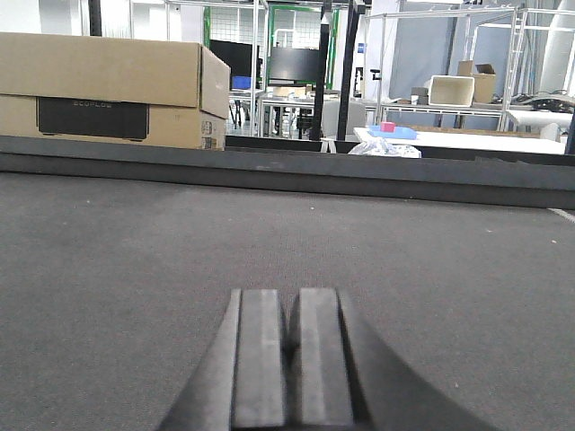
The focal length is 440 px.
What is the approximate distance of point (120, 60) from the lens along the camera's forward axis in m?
0.928

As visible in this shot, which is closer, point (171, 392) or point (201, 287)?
point (171, 392)

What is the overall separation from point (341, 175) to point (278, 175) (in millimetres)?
133

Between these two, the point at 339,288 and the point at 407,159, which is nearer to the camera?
the point at 339,288

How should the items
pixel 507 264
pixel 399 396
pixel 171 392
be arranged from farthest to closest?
pixel 507 264, pixel 171 392, pixel 399 396

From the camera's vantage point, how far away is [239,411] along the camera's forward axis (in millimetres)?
76

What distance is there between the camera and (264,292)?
0.111 m

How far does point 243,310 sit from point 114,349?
32.9cm

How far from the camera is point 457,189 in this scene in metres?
0.912

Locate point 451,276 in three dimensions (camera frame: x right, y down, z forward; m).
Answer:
(0.210, 0.098, 0.574)

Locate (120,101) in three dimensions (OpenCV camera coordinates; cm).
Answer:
(-35.3, -20.8, 95.0)

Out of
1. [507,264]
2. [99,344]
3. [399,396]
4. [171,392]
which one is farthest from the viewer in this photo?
[507,264]

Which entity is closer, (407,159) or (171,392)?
(171,392)

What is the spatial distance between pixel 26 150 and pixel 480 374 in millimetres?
956

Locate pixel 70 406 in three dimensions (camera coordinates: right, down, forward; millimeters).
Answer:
(-152, 145, 315)

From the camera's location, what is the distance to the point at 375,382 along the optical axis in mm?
79

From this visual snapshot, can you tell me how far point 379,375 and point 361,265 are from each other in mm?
513

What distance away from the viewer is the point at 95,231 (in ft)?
2.171

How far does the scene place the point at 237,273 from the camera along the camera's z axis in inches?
21.38

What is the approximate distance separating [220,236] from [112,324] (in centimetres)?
26.3

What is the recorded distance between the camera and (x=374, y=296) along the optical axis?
1.667 feet

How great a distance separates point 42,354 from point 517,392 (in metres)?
0.390

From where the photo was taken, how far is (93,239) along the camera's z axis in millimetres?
631
